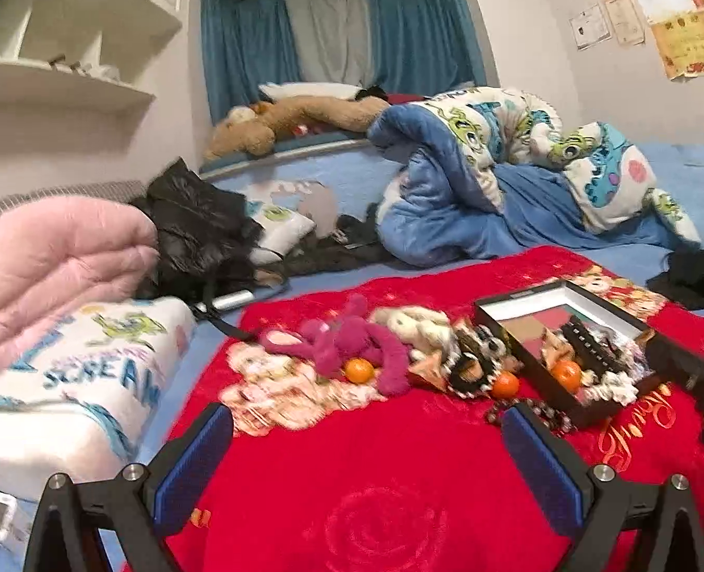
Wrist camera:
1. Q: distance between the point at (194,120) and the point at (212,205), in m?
roughly 0.598 m
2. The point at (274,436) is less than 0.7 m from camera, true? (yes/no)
yes
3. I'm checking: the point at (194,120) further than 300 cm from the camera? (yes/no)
no
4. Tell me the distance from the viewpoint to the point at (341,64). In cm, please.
roughly 169.9 cm
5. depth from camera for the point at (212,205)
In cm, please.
roughly 112.9 cm
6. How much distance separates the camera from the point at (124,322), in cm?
roughly 57.3 cm
